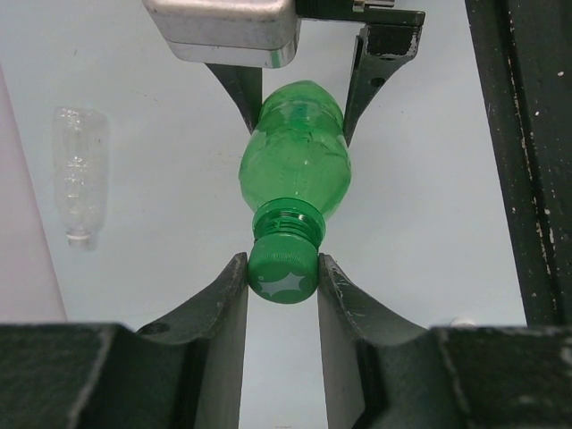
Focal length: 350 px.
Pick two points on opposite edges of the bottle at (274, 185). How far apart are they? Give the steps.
Actual size ≈ 5.4 cm
Edge pixels: (239, 174), (337, 205)
Size in the image = sqrt((337 - 239)^2 + (205 - 174)^2) = 103 px
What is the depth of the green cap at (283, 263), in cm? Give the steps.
Actual size ≈ 2.9 cm
Edge pixels: (283, 233), (283, 303)
Size in the image = 303 - 233 = 70 px
Distance from the camera = focal length * actual size / size in the image = 350 * 2.9 / 70 = 14.5 cm
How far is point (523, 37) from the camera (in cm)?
32.8
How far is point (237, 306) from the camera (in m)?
0.107
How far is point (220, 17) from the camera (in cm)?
9.9
